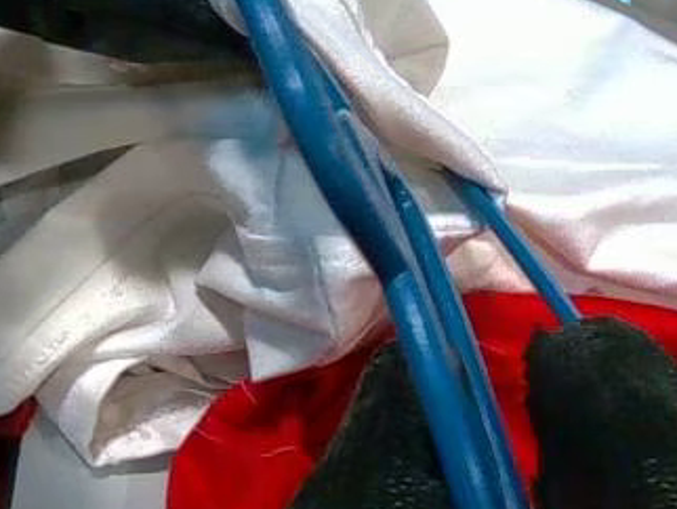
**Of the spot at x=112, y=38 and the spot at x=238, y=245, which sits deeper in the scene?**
spot at x=238, y=245

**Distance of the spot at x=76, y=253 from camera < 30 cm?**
yes

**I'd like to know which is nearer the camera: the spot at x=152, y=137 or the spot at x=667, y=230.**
spot at x=152, y=137

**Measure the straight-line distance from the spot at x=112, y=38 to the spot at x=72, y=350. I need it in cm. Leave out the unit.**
8.1

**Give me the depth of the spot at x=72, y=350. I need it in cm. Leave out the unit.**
20.7

